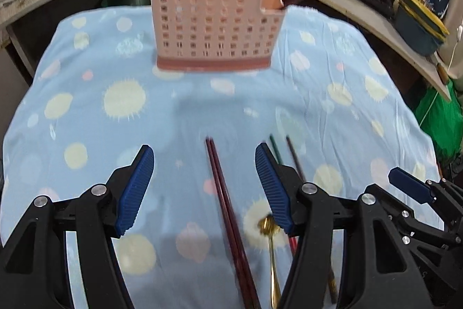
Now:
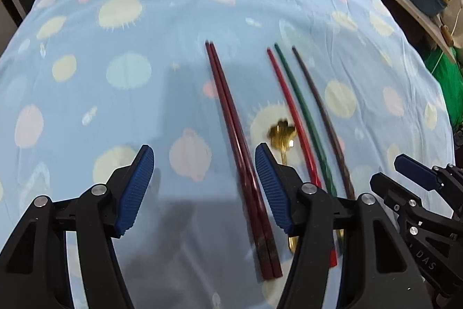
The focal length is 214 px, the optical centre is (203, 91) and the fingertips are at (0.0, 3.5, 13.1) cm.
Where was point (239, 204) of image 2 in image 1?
[232, 278]
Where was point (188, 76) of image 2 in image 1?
[190, 173]
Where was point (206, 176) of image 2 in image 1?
[206, 258]
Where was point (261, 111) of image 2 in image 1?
[253, 205]
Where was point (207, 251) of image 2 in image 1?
out of view
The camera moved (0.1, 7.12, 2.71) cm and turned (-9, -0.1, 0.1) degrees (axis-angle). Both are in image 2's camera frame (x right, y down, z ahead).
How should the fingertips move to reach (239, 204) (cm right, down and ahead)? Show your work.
Match in image 1: (232, 278)
Lens distortion: too large to triangulate
Depth ≈ 15.0 cm
Right of the camera ≈ 2.8 cm
Down from the camera ≈ 8.9 cm
Offset = (right, down, depth) - fingertips = (2.8, 8.9, 15.0) - (0.0, 3.5, 13.1) = (2.8, 5.4, 1.9) cm
Would the fingertips close on that exact spot? no
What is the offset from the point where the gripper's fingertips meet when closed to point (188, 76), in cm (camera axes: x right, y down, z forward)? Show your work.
Match in image 1: (190, 173)
Lens distortion: too large to triangulate
Depth ≈ 21.2 cm
Right of the camera = (x - centre x) · depth / focal length = (188 - 203) · 21.2 / 214 = -1.5 cm
Down from the camera = (y - centre y) · depth / focal length = (76 - 91) · 21.2 / 214 = -1.5 cm
Offset = (right, down, depth) - fingertips = (-1.5, -1.5, 21.2) - (0.0, 3.5, 13.1) = (-1.5, -5.0, 8.1) cm
Would the fingertips close on that exact spot? no
